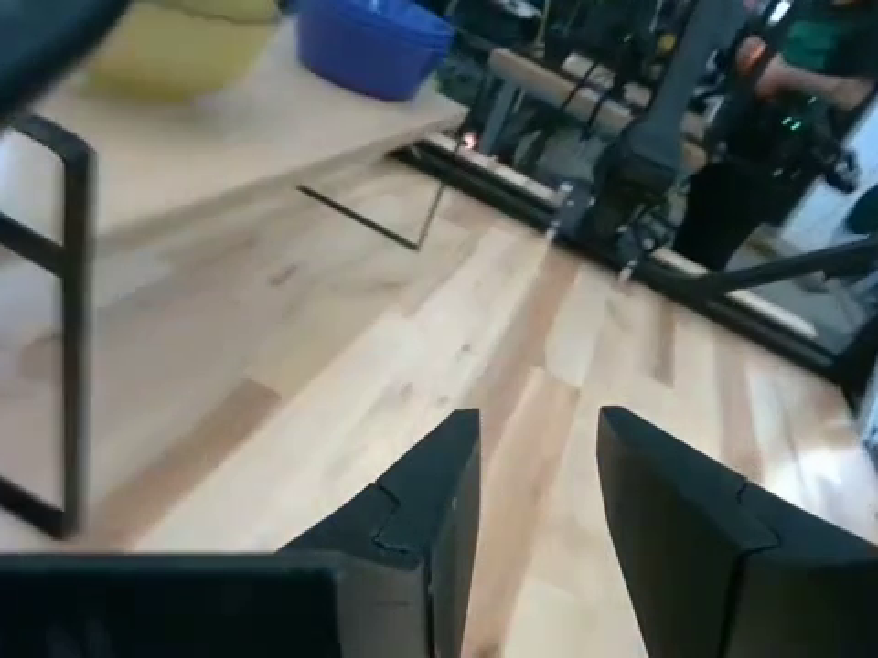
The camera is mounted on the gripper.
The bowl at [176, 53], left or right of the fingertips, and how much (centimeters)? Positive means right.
-14.7

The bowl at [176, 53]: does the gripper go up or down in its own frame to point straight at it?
up

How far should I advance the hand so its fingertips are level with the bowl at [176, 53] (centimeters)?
18.3

